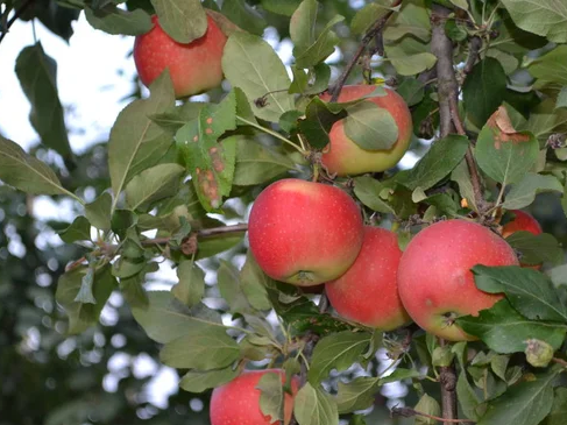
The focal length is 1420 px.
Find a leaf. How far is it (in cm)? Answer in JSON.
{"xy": [140, 134], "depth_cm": 92.4}
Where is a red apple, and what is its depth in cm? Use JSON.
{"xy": [449, 274], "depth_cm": 78.9}
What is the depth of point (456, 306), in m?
0.79
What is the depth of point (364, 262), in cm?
87.1
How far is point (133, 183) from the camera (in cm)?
91.9
